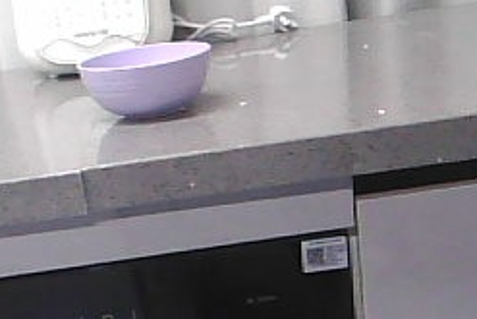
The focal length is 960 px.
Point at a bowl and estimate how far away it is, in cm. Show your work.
Position in the image: (147, 80)
Edge pixels: (92, 92), (207, 69)
Apparent span = sqrt((207 - 92)^2 + (92 - 69)^2) = 117 px
True span: about 11.4 cm
Distance = focal length * true span / apparent span = 960 * 11.4 / 117 = 93.5 cm
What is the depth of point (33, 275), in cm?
84.5
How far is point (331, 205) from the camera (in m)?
0.83
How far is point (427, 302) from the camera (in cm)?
85.7
